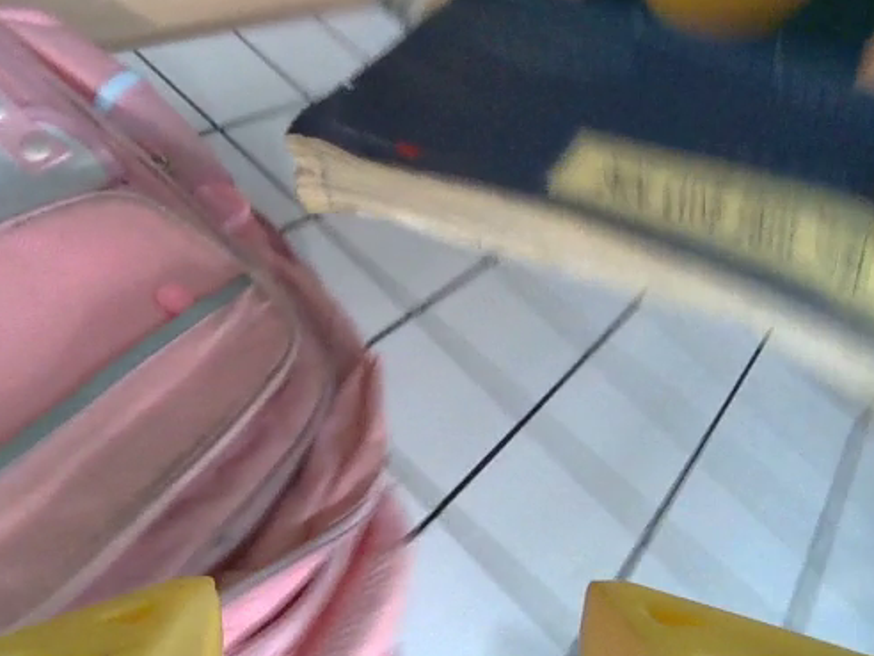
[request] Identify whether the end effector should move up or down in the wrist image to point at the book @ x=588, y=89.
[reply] up
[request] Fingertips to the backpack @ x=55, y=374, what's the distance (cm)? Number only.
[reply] 22.4
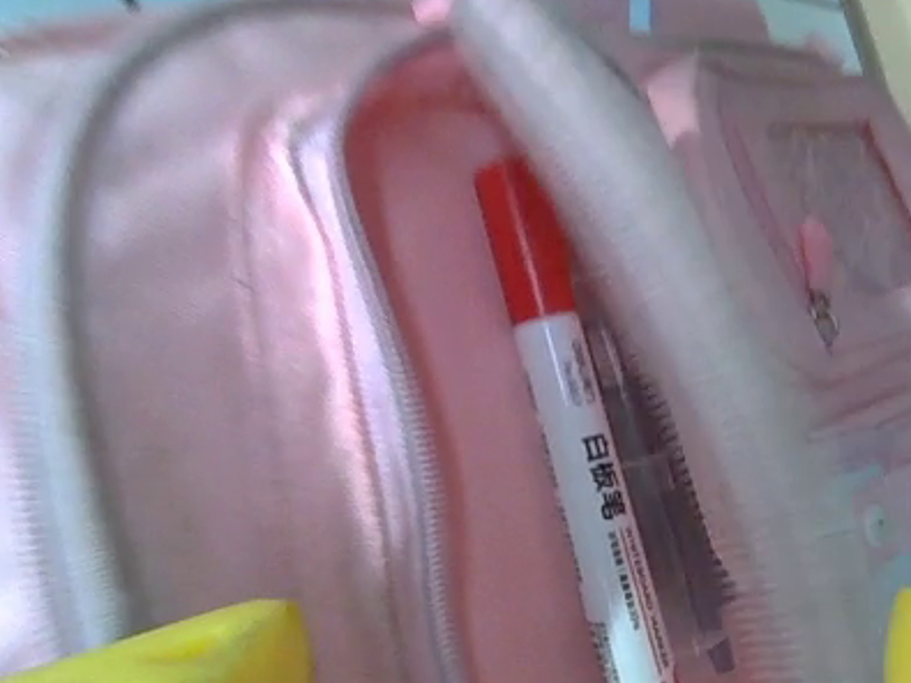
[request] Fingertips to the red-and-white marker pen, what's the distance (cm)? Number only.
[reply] 10.8
